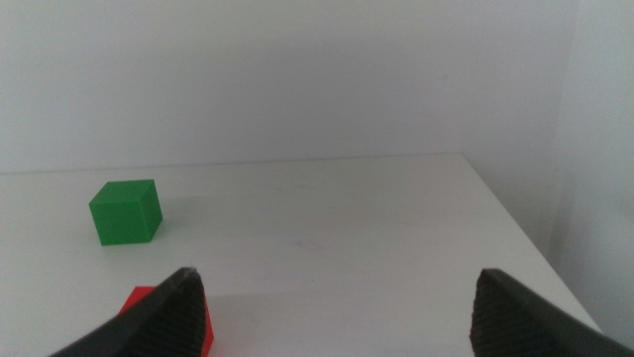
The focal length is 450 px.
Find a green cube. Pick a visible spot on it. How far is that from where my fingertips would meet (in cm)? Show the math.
Where the fingertips would meet: pixel (342, 297), depth ≈ 11.9 cm
Green cube: pixel (124, 204), depth ≈ 45.4 cm
Ahead = object depth − fingertip depth = 45.4 − 11.9 = 33.5 cm
Right of the fingertips ≈ -20.1 cm
Down from the fingertips ≈ -0.5 cm
Distance = √(ahead² + right² + down²) = √(33.5² + (-20.1)² + (-0.5)²) = 39.1 cm
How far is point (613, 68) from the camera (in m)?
0.52
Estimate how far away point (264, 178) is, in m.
0.58
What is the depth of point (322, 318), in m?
0.36
